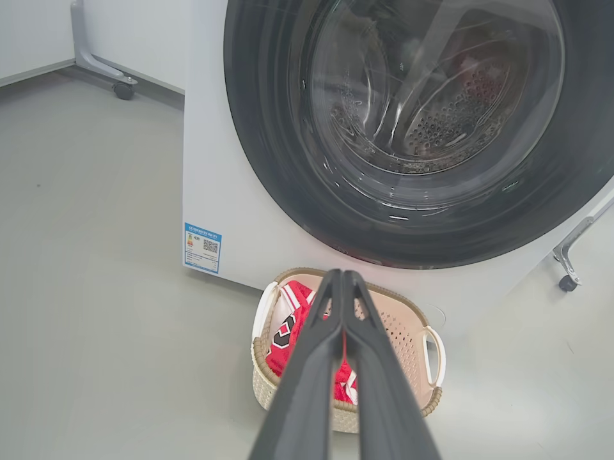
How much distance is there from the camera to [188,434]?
0.412 m

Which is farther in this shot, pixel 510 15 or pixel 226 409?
pixel 226 409

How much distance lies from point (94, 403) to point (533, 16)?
0.677m

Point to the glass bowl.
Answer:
(434,95)

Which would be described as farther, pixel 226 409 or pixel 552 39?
pixel 226 409

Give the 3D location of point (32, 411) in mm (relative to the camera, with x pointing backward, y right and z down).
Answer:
(-360, -309, 205)

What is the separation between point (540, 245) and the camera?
0.430m

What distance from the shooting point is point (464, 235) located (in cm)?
42.0

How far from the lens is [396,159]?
1.423ft

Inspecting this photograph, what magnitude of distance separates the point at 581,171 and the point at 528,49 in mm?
157

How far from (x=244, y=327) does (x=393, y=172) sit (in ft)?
1.158

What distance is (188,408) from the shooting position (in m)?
0.430

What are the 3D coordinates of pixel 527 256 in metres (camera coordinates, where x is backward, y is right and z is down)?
(-0.448, 0.340, 0.040)

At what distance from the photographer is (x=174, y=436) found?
15.90 inches

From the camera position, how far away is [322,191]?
44.4 cm

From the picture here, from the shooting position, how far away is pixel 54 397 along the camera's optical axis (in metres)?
0.376

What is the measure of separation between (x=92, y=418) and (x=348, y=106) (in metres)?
0.499
